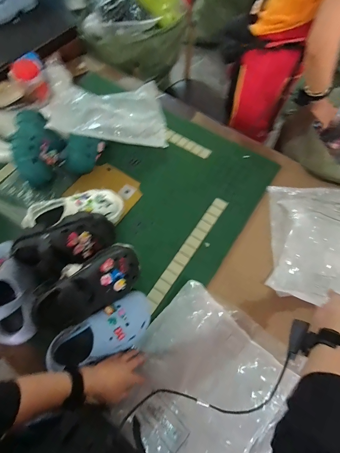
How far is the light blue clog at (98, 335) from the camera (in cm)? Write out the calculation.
Endpoints: (47, 369), (151, 309)
True size ≈ 27.6 cm
Size in the image = √((151 − 47)² + (369 − 309)²) = 120 px
Focal length ≈ 250 px
Depth = focal length × true size ÷ size in the image = 250 × 27.6 ÷ 120 = 57.5 cm
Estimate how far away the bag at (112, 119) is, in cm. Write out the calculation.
Endpoints: (43, 115), (162, 110)
True size ≈ 41.2 cm
Size in the image = √((162 − 43)² + (115 − 110)²) = 119 px
Depth = focal length × true size ÷ size in the image = 250 × 41.2 ÷ 119 = 86.6 cm
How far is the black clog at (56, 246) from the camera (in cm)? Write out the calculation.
Endpoints: (25, 266), (103, 215)
True size ≈ 23.4 cm
Size in the image = √((103 − 25)² + (266 − 215)²) = 93 px
Depth = focal length × true size ÷ size in the image = 250 × 23.4 ÷ 93 = 62.9 cm
